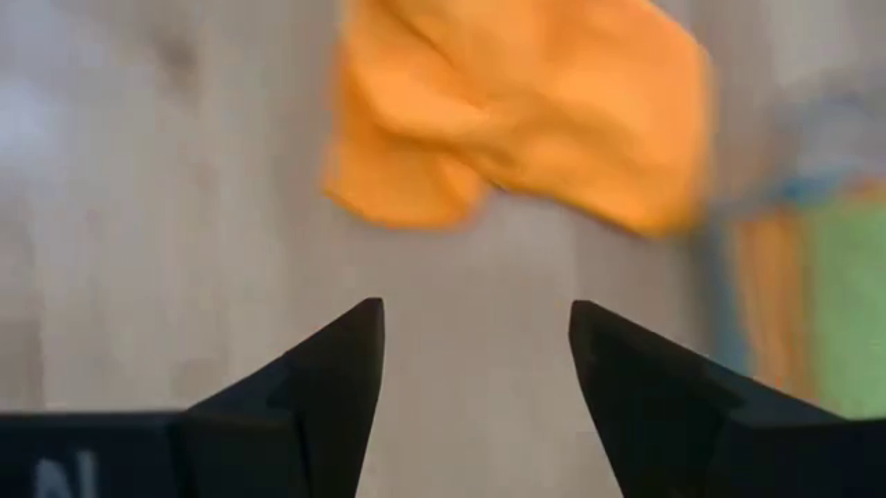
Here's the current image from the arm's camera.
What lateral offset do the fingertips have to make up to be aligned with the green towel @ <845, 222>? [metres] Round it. 0.16 metres to the right, approximately.
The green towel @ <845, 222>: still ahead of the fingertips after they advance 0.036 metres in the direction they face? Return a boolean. True
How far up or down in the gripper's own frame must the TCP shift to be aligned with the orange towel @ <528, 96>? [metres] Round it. Move the gripper 0.05 metres up.
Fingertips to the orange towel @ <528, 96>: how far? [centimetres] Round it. roughly 19 centimetres
